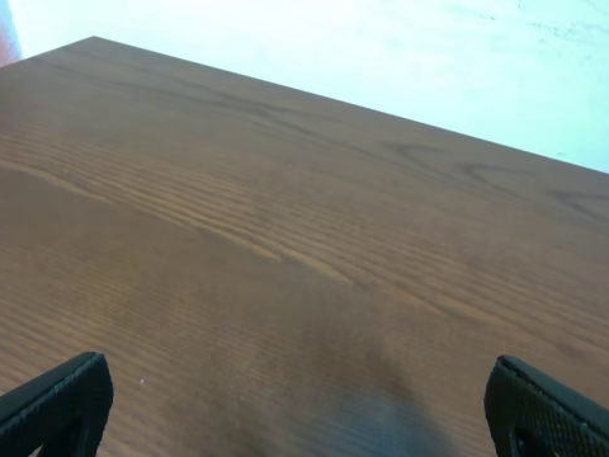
| distance to the spot at pixel 185,215 minus distance to the spot at pixel 292,417 | 12 cm. |
| distance to the spot at pixel 527,329 minus distance to the spot at pixel 250,349 | 5 cm. |
| distance to the spot at pixel 279,128 minus distance to the spot at pixel 122,276 | 22 cm. |
